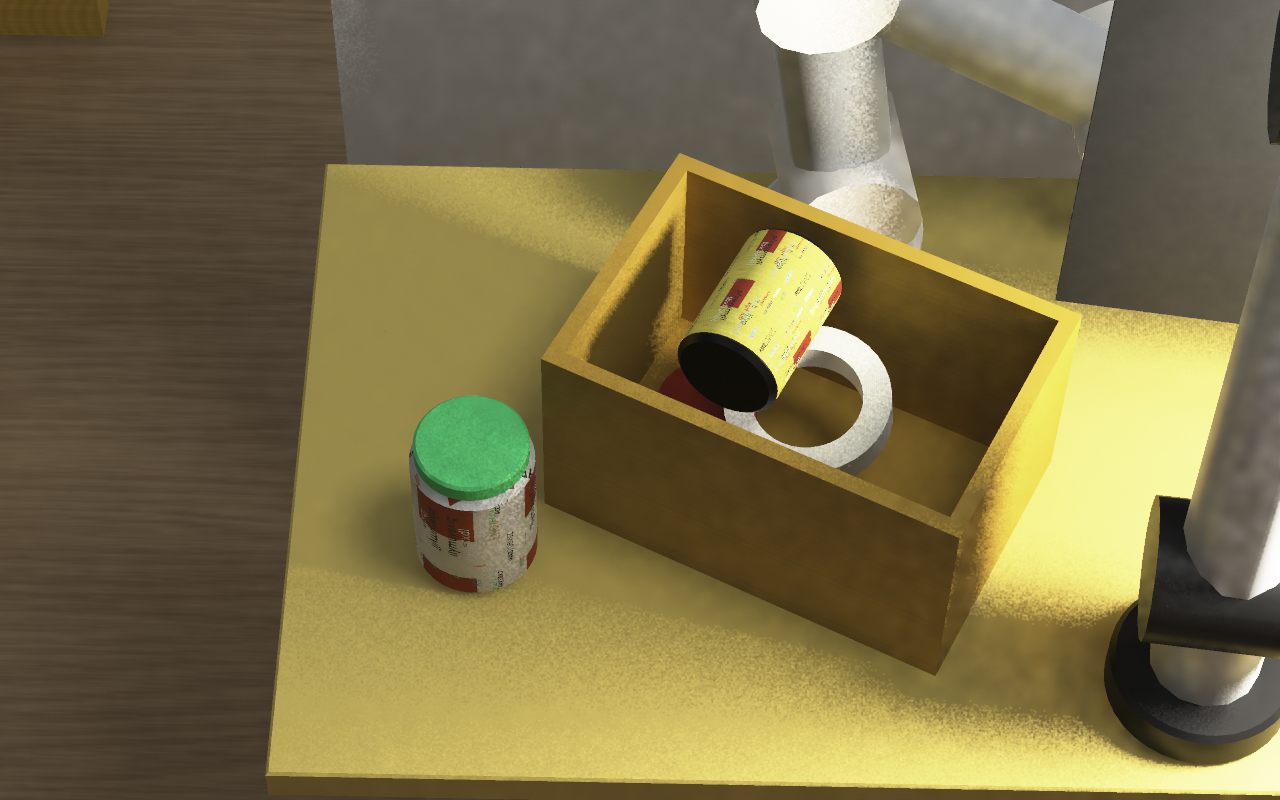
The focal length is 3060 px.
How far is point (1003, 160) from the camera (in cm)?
258.0
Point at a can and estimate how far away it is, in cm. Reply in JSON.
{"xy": [760, 320], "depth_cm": 201.6}
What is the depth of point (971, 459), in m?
2.164
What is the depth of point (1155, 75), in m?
1.896
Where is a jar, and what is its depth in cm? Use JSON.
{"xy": [474, 494], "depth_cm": 199.9}
